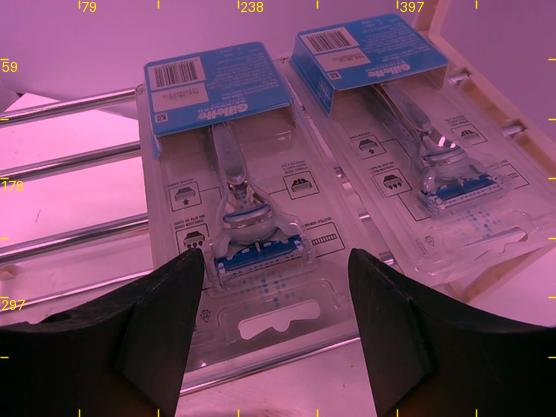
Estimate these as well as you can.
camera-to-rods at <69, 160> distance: 0.205 m.
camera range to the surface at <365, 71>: 0.210 m.
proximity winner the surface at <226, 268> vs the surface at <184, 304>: The surface at <184, 304>.
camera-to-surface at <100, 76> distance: 0.468 m.
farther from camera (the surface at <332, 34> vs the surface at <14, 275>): The surface at <14, 275>.
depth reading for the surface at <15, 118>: 0.235 m.
